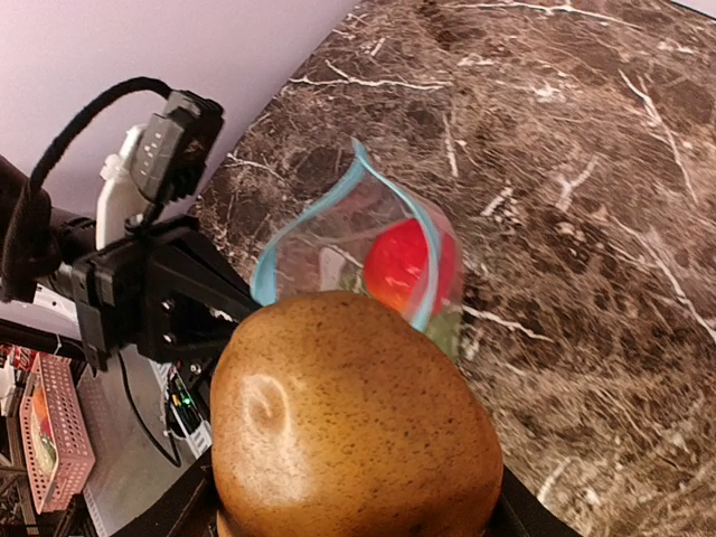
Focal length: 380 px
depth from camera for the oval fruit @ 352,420 6.3 centimeters
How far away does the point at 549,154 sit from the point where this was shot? 32.2 centimeters
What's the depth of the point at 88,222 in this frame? 20.5 centimeters
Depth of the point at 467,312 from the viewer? 32.1 centimeters
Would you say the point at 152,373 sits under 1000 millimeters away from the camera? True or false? True
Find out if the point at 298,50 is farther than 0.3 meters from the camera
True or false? True
